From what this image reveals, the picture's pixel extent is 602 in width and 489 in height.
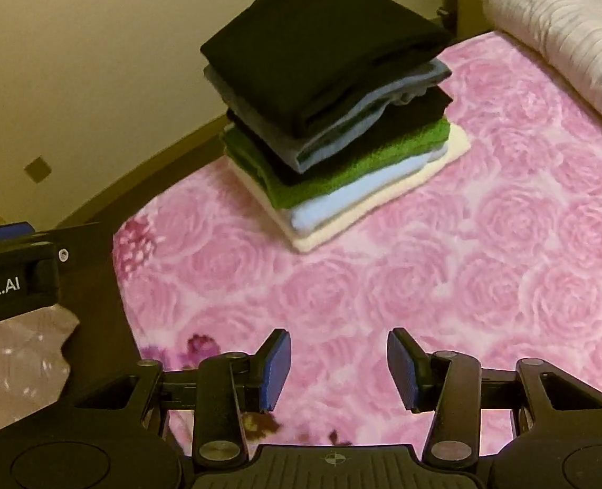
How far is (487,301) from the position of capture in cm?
46.8

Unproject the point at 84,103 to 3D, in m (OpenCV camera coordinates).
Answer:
(-0.794, -0.504, 1.207)

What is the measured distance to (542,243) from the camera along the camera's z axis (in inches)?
19.30

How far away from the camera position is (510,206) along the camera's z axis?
0.534 meters

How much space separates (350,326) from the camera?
488 mm

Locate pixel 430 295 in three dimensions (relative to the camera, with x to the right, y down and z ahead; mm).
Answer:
(168, 67, 490)

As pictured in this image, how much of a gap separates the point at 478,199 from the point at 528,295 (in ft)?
0.558

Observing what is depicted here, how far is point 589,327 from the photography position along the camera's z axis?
0.414 m

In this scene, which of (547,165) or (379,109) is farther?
(547,165)

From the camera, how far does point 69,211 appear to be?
4.808 ft

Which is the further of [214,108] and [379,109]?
[214,108]

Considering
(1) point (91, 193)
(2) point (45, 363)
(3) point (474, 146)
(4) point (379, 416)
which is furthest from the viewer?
(1) point (91, 193)

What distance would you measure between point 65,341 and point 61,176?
63.9 centimetres

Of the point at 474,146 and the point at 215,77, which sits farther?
the point at 474,146

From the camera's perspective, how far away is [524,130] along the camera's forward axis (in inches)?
23.84

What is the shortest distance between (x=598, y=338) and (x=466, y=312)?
7.77 inches

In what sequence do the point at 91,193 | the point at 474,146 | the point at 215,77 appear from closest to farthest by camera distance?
the point at 215,77 < the point at 474,146 < the point at 91,193

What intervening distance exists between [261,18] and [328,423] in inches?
20.52

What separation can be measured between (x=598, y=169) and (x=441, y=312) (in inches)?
15.85

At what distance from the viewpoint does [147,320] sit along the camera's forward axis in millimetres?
557

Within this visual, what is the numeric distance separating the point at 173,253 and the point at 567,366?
59.7 centimetres

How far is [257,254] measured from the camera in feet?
1.909

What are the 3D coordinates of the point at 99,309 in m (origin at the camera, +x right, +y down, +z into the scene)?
(-0.718, 0.228, 1.252)
